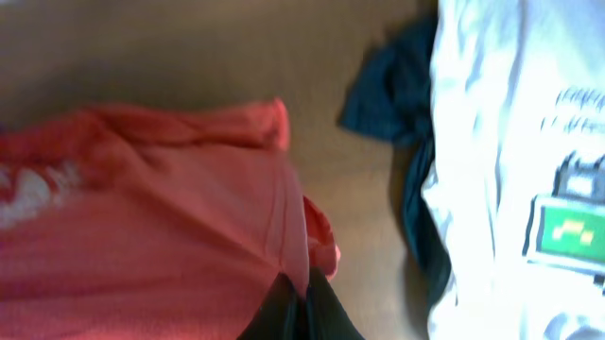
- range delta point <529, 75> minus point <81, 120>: -9.8 centimeters.
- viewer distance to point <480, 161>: 36.2 centimeters.
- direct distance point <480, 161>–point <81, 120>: 54.3 centimeters.
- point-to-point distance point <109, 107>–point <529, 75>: 56.8 centimeters.
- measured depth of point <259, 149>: 41.6 centimeters.
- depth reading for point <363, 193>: 41.9 centimeters.
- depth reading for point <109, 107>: 46.7 centimeters.
